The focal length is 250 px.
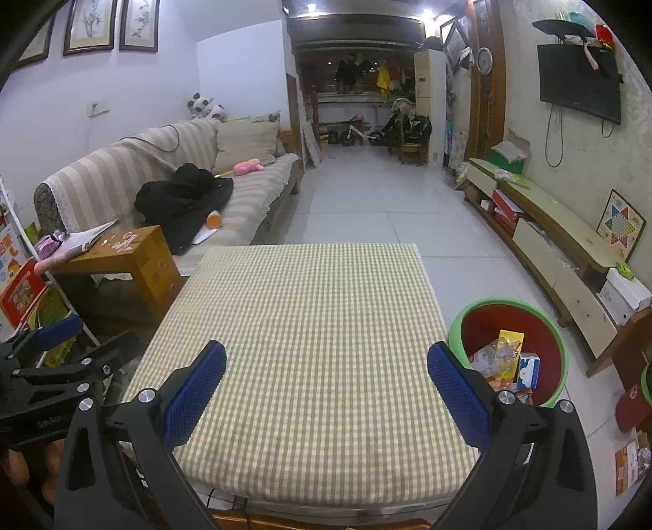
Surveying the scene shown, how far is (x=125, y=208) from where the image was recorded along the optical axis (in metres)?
0.805

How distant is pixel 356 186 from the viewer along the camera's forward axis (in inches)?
89.75

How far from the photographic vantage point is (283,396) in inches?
12.55

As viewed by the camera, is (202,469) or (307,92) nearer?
(202,469)

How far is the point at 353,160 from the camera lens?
3.163 m

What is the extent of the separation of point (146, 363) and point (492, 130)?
9.085ft

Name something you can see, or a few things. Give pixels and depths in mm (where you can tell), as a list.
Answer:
- green-and-cream checked cloth (302, 338): 399 mm
- long low TV cabinet (562, 241)

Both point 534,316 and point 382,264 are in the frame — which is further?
point 382,264

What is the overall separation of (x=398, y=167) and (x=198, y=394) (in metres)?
3.231

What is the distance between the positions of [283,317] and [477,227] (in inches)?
67.90

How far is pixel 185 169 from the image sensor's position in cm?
107.8

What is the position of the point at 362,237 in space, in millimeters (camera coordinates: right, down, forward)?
(222, -233, 1523)

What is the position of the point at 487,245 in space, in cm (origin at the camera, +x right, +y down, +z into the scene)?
(106.3, -19.6, 140.1)

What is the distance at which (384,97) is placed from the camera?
3658 millimetres

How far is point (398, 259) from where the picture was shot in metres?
0.560

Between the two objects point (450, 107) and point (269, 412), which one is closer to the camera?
point (269, 412)

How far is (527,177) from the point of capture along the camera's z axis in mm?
1403

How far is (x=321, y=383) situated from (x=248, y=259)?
366mm
